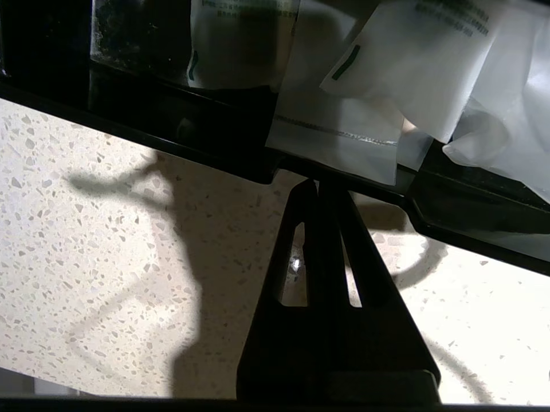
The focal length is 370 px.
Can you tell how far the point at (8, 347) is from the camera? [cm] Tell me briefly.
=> Roughly 24.4 cm from the viewpoint.
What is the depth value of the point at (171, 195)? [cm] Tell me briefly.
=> 17.3 cm, roughly.
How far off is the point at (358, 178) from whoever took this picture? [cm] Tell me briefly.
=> Approximately 12.1 cm.
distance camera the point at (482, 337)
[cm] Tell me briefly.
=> Depth: 18.8 cm.
